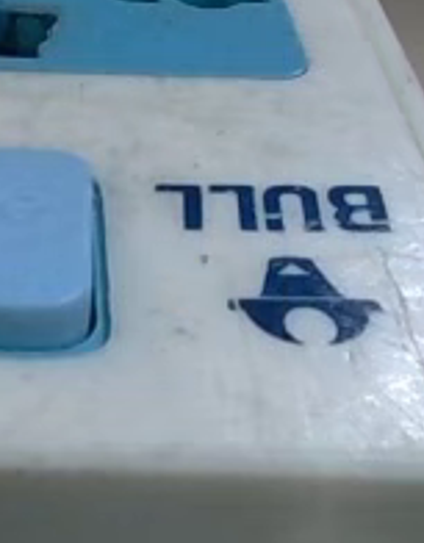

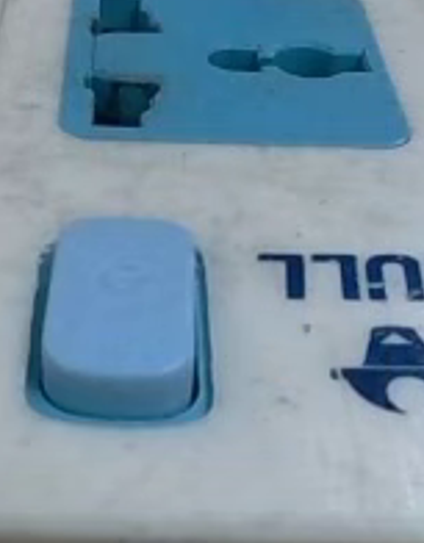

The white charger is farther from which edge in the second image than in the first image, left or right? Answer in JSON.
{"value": "left"}
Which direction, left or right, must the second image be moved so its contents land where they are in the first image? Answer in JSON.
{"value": "left"}
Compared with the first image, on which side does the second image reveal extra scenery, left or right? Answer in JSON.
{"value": "left"}
